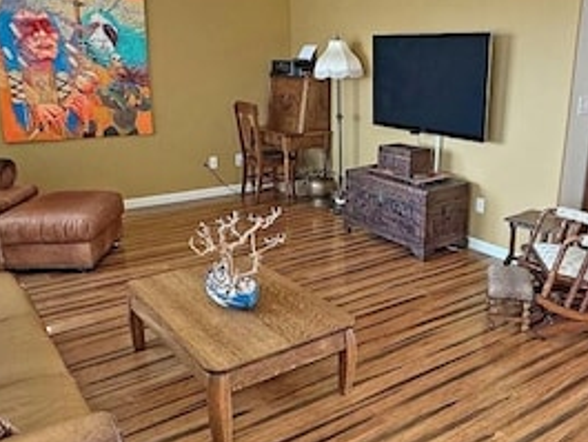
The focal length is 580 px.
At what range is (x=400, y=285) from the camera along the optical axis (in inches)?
150

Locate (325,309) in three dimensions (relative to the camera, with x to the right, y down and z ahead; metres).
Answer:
(0.15, 0.38, 2.53)

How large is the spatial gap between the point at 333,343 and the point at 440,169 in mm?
2714

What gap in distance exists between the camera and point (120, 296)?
3781mm

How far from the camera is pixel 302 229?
5.05m

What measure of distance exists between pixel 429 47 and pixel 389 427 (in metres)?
3.11

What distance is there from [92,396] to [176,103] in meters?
3.68

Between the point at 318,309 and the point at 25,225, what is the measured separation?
241 centimetres

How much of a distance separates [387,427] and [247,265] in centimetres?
153

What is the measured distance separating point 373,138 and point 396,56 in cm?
92

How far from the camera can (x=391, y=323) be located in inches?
130

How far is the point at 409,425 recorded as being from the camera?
2.40m

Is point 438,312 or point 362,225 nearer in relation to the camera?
point 438,312

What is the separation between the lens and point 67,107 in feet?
17.5

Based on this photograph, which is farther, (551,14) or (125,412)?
(551,14)

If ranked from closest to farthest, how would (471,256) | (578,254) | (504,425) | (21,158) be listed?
(504,425) < (578,254) < (471,256) < (21,158)

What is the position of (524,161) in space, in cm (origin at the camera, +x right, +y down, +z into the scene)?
(169, -43, 403)

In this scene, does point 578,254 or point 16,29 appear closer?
point 578,254

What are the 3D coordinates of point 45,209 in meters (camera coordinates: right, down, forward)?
(-1.61, -0.08, 4.14)

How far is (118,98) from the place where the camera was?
5521mm

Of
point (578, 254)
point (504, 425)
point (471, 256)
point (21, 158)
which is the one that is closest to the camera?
point (504, 425)

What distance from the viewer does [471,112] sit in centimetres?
421

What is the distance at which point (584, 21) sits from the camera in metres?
3.57
